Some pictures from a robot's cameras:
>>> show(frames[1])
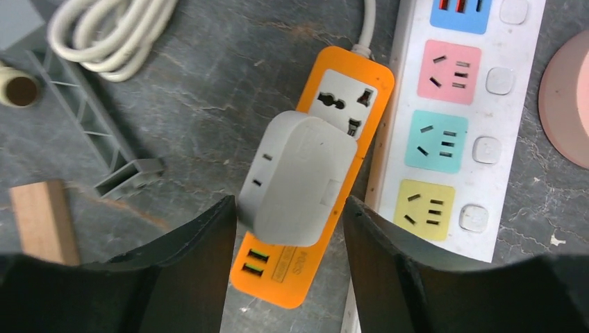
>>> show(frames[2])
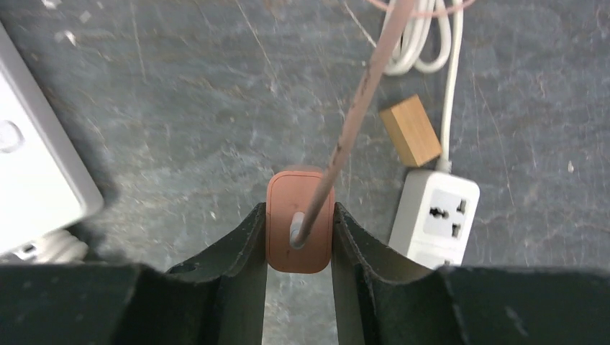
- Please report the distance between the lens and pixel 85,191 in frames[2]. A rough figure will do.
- Roughly 0.20 meters.
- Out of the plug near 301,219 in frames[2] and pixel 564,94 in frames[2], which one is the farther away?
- Pixel 564,94 in frames[2].
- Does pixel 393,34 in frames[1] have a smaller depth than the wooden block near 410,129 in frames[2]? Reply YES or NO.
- YES.
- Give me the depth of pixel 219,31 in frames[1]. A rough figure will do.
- Roughly 0.21 meters.
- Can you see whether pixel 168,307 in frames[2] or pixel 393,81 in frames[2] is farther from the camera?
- Pixel 393,81 in frames[2].
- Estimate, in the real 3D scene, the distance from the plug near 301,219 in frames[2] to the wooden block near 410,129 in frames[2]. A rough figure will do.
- Roughly 0.15 meters.
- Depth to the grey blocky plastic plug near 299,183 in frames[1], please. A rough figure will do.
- Roughly 0.14 meters.
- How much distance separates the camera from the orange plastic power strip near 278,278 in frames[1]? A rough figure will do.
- Roughly 0.18 meters.
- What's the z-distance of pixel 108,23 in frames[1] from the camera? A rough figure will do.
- Roughly 0.19 meters.
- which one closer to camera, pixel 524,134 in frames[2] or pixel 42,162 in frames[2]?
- Pixel 42,162 in frames[2].
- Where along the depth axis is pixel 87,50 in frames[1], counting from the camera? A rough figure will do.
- Roughly 0.17 meters.
